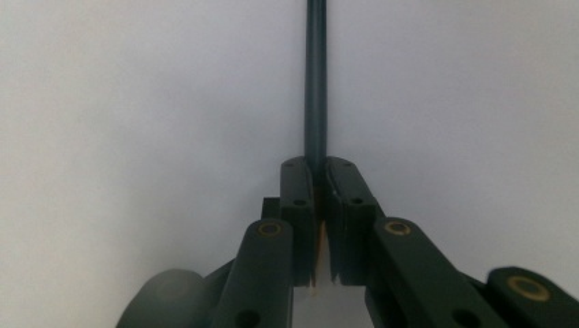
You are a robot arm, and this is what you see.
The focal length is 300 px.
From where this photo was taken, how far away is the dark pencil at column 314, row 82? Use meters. 0.104 meters
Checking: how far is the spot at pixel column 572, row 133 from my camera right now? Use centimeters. 10.5 centimeters
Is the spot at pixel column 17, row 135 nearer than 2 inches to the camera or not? No
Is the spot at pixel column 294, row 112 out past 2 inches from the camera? Yes
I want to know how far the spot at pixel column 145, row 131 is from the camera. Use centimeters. 11.3 centimeters
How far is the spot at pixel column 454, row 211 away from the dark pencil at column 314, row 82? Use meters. 0.070 meters
